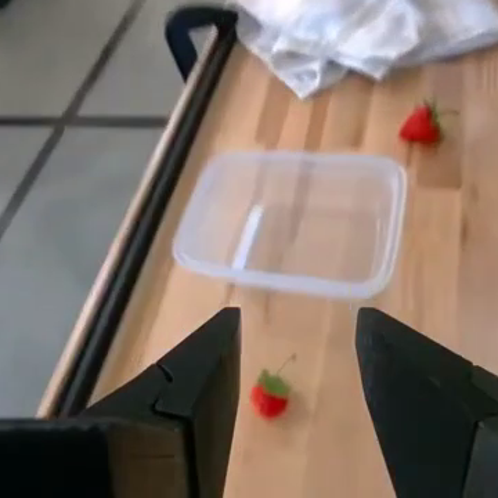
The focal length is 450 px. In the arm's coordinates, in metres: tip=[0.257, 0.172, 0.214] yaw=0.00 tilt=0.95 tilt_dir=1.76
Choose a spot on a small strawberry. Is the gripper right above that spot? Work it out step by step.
Small strawberry: pixel (270, 392)
Spot straight below the gripper: (371, 463)
Error right in the picture ≈ -0.065 m
Error up in the picture ≈ 0.048 m
Picture right, in the arm's axes = (cos(yaw), sin(yaw)) = (cos(0.00), sin(0.00)) = (1.000, 0.000)
Picture up, in the arm's axes = (-sin(yaw), cos(yaw)) = (0.000, 1.000)
Move = error right · picture right + error up · picture up = -0.065 · (1.000, 0.000) + 0.048 · (0.000, 1.000) = (-0.065, 0.048) m
Target = tip + move = (0.257, 0.172) + (-0.065, 0.048) = (0.192, 0.220) m
Distance to move = √((-0.065)² + 0.048²) = 0.081 m
Lined up (within 0.02 m)? 0.081 ≥ 0.02, so no
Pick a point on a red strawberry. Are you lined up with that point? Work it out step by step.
Red strawberry: pixel (421, 129)
Spot straight below the gripper: (371, 463)
Error right in the picture ≈ 0.081 m
Error up in the picture ≈ 0.280 m
Picture right, in the arm's axes = (cos(yaw), sin(yaw)) = (cos(0.00), sin(0.00)) = (1.000, 0.000)
Picture up, in the arm's axes = (-sin(yaw), cos(yaw)) = (0.000, 1.000)
Move = error right · picture right + error up · picture up = 0.081 · (1.000, 0.000) + 0.280 · (0.000, 1.000) = (0.081, 0.280) m
Target = tip + move = (0.257, 0.172) + (0.081, 0.280) = (0.338, 0.452) m
Distance to move = √(0.081² + 0.280²) = 0.291 m
Lined up (within 0.02 m)? 0.291 ≥ 0.02, so no
